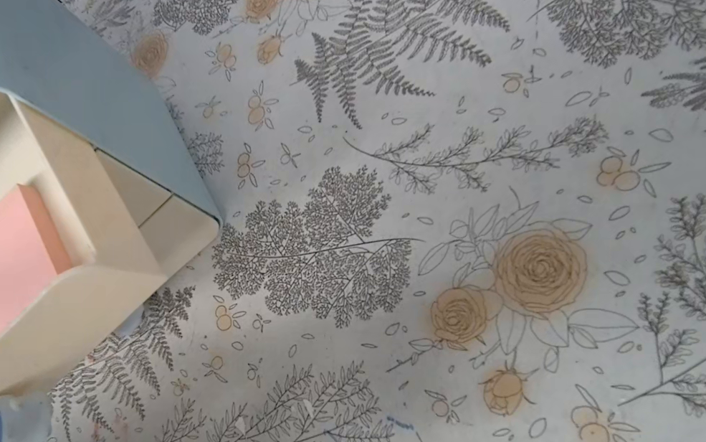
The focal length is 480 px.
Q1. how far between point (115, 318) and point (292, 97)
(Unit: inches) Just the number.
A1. 7.4

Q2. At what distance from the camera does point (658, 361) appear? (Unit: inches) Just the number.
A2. 8.6

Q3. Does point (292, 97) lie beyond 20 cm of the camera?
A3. Yes.

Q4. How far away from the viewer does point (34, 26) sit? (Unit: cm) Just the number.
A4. 23.4

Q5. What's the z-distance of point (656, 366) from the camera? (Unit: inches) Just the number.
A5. 8.6

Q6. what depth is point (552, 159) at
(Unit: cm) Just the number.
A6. 26.1

